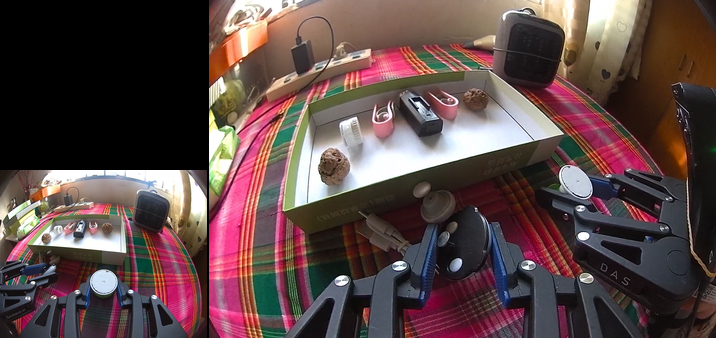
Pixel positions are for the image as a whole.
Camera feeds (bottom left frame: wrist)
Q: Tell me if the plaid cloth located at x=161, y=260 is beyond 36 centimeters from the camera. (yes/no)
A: no
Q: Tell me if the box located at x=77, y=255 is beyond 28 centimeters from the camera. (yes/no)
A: no
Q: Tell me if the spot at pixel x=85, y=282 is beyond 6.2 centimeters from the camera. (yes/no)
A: yes
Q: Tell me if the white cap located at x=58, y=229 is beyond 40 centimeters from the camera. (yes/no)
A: no
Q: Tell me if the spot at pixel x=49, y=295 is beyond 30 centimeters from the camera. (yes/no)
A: no
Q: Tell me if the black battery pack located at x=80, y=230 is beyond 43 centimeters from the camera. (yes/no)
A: no
